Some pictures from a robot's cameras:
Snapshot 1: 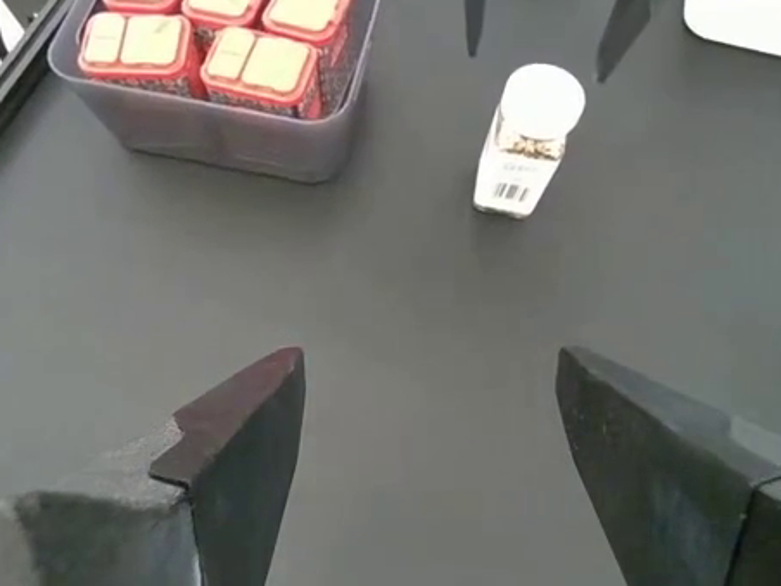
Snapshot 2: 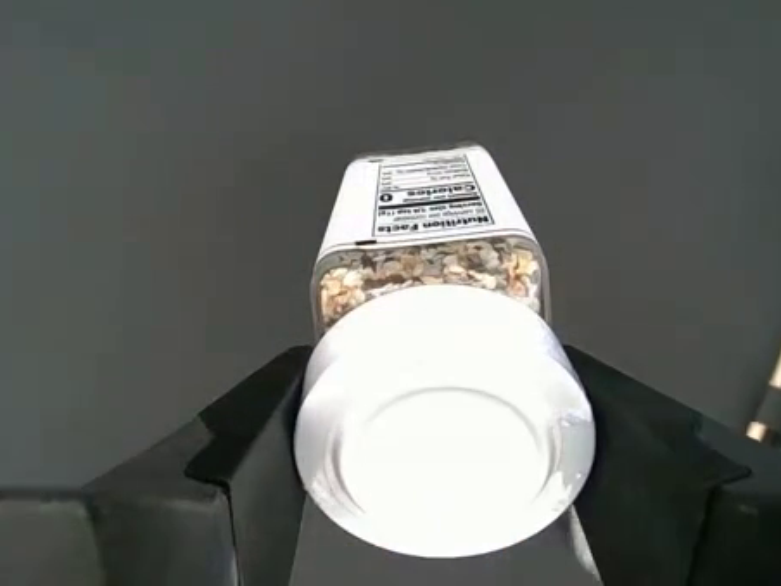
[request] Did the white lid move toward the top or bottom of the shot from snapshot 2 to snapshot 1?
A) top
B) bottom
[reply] A
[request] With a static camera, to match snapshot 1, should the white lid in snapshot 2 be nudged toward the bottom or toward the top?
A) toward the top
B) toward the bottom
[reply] A
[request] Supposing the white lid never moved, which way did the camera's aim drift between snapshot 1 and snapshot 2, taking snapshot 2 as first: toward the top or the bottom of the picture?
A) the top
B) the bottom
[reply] B
